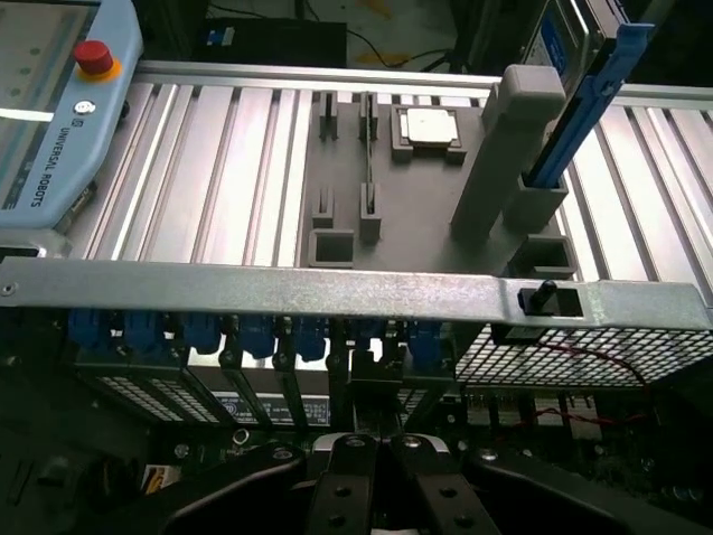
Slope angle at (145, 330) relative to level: 46°
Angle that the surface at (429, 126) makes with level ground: 1°
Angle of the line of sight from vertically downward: 32°
